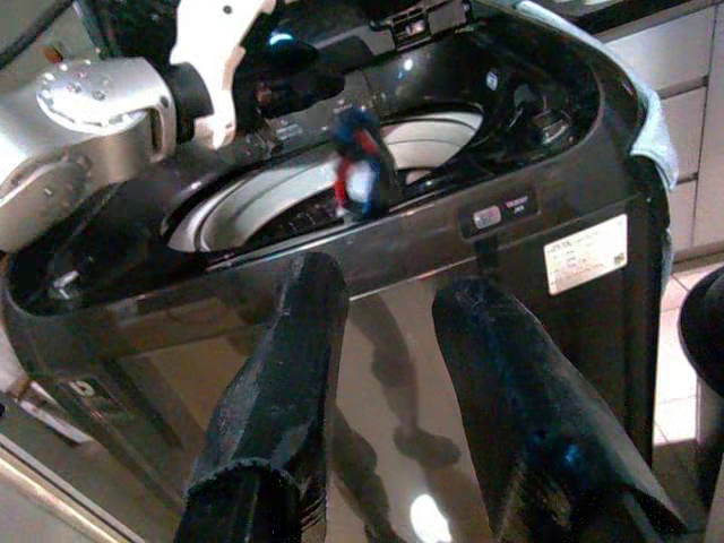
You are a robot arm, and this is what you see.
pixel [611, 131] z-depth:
0.31 metres
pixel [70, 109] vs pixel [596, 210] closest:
pixel [70, 109]
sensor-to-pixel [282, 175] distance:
0.75 metres
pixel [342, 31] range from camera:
0.59 metres
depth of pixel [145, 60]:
0.26 metres
